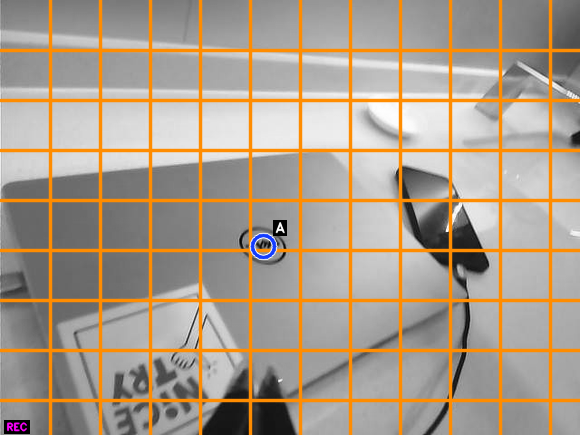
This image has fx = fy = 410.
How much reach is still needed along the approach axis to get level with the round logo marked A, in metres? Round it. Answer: The round logo marked A is 0.22 m ahead.
